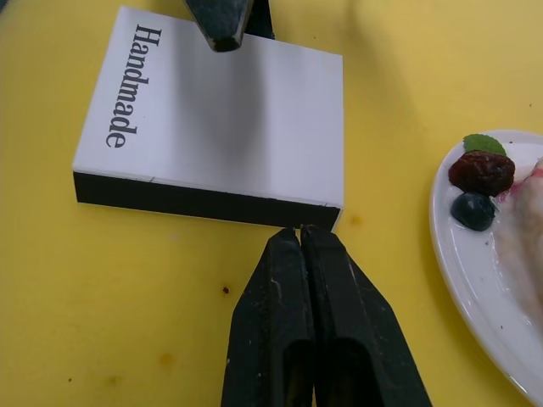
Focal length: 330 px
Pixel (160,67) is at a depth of 4.4 in.
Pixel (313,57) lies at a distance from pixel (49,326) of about 4.9 in.
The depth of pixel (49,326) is 3.5 in.
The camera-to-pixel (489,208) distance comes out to 4.6 in.
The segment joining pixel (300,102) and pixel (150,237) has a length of 2.7 in.
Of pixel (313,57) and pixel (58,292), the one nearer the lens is pixel (58,292).
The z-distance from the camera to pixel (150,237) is 4.1 in.
